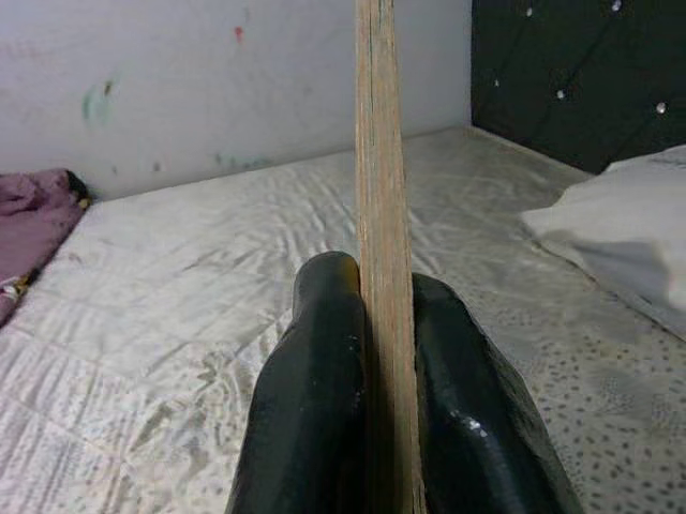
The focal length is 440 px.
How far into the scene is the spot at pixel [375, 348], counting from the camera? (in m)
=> approximately 0.075 metres
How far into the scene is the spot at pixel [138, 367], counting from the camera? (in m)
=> approximately 0.661 metres
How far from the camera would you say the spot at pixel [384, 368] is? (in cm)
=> approximately 7.3 centimetres
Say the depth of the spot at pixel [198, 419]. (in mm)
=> approximately 560 millimetres
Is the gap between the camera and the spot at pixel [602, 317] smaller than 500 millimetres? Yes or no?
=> no
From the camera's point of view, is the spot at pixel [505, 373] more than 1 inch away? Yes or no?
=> yes
